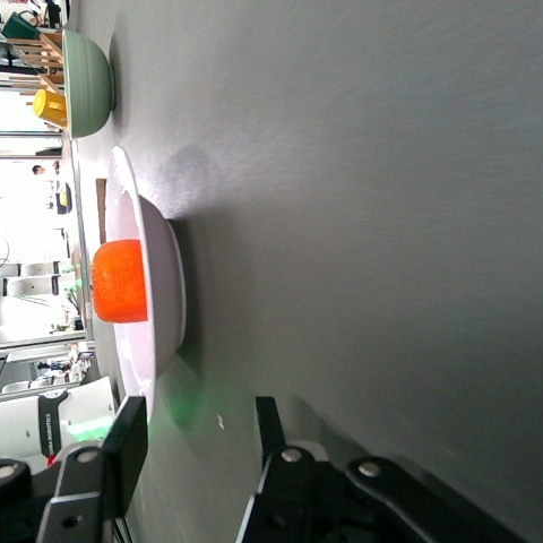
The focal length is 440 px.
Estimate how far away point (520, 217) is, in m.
0.08
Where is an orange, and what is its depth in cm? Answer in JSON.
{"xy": [118, 272], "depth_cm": 32.3}
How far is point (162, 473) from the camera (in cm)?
45.1
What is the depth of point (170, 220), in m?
0.33
